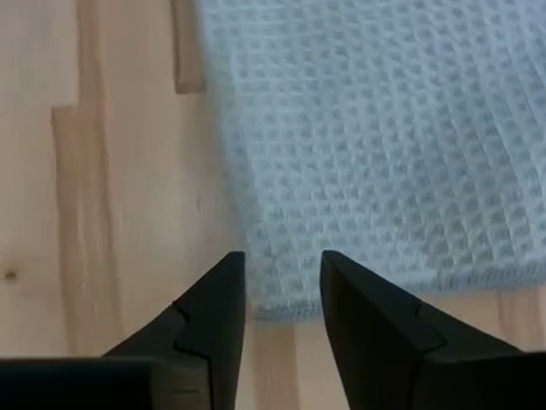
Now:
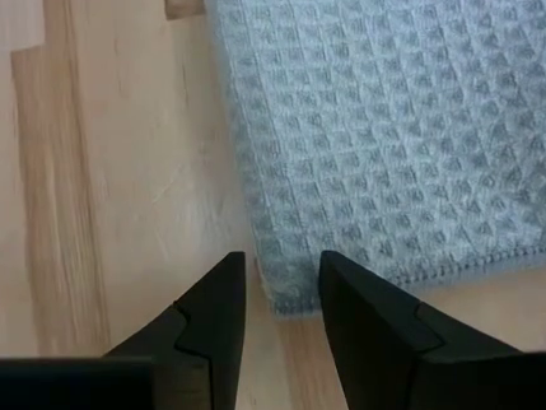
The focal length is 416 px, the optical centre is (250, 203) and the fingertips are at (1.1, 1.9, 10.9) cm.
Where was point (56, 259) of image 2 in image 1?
[83, 270]
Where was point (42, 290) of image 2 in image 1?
[71, 295]
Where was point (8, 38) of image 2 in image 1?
[50, 95]
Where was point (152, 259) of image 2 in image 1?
[157, 274]
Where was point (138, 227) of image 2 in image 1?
[147, 250]
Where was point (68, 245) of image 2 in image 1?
[92, 259]
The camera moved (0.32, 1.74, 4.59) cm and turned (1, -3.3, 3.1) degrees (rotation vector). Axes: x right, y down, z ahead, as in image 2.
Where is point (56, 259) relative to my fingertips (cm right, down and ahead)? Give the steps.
Same point in image 1: (83, 270)
Lens distortion: small
With the camera's turn undone = (83, 270) rotated by (-1, 3.3, -3.1) degrees = (114, 284)
Disparity in x = 114 - 56 = 58 px
Pixels from centre = 114 - 250 = -136 px
Depth = (focal length × move right - pixels from centre × move ahead) / disparity = (416 × 0.32 - (-136) × 4.59) / 58 = (133.12 - (-624.24)) / 58 = 757.36 / 58 = 13.1 cm
Right of the camera = (x - centre x) × depth / focal length = (56 - 250) × 13.1 / 416 = -6.1 cm
Down from the camera = (y - centre y) × depth / focal length = (259 - 203) × 13.1 / 416 = 1.8 cm
From the fingertips = (right, down, depth) - fingertips = (-6.1, 1.8, 13.1) - (1.1, 1.9, 10.9) = (-7.2, -0.1, 2.2) cm
Is that point where the fingertips would close? no
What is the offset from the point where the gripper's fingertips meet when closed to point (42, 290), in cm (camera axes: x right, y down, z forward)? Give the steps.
Same point in image 1: (71, 295)
Lens distortion: small
With the camera's turn undone = (71, 295) rotated by (-1, 3.3, -3.1) degrees = (103, 309)
Disparity in x = 103 - 42 = 61 px
Pixels from centre = 103 - 250 = -147 px
Depth = (focal length × move right - pixels from centre × move ahead) / disparity = (416 × 0.32 - (-147) × 4.59) / 61 = (133.12 - (-674.73)) / 61 = 807.85 / 61 = 13.2 cm
Right of the camera = (x - centre x) × depth / focal length = (42 - 250) × 13.2 / 416 = -6.6 cm
Down from the camera = (y - centre y) × depth / focal length = (290 - 203) × 13.2 / 416 = 2.8 cm
From the fingertips = (right, down, depth) - fingertips = (-6.6, 2.8, 13.2) - (1.1, 1.9, 10.9) = (-7.7, 0.9, 2.3) cm
Is that point where the fingertips would close? no
